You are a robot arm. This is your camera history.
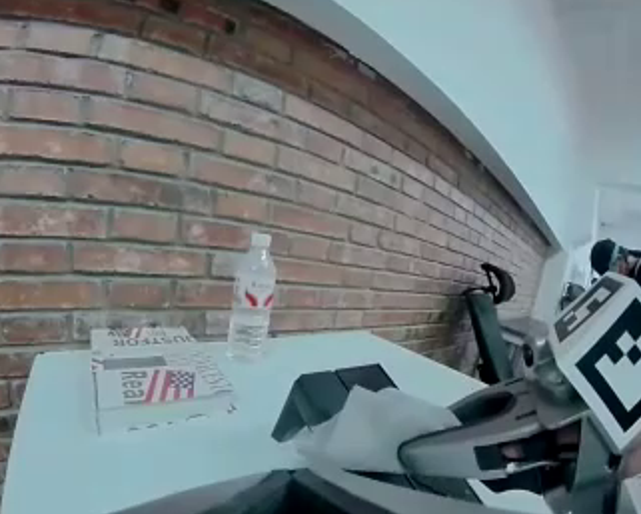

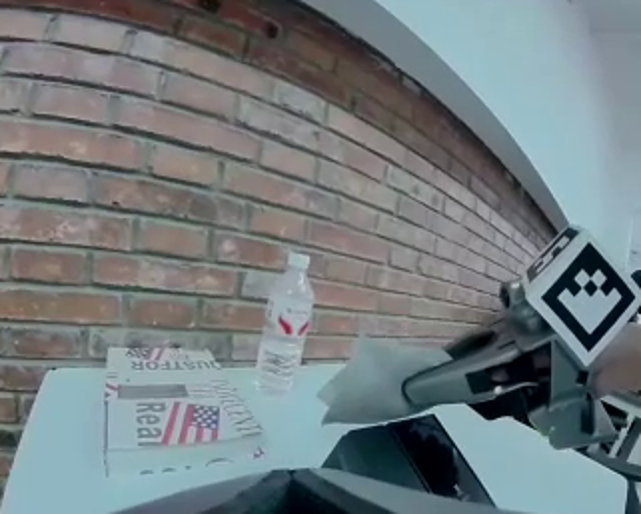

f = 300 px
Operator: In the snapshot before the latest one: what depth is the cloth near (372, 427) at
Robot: About 209mm.
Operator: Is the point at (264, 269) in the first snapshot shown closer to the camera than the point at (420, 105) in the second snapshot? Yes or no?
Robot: Yes.
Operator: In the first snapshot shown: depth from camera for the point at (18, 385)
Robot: About 330mm.
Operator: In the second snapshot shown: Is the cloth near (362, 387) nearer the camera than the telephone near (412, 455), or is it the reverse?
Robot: The telephone.
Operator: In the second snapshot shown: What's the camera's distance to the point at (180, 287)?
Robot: About 458mm.
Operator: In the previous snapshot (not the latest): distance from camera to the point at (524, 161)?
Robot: About 1246mm.
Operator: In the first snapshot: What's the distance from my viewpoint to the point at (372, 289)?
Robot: About 890mm.
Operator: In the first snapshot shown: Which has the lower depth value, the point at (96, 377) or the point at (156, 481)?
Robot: The point at (156, 481).
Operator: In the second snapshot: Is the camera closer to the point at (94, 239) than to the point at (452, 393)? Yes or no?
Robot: No.
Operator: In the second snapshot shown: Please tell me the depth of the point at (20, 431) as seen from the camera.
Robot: About 295mm.
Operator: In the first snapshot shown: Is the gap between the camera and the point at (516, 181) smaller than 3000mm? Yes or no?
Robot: Yes.
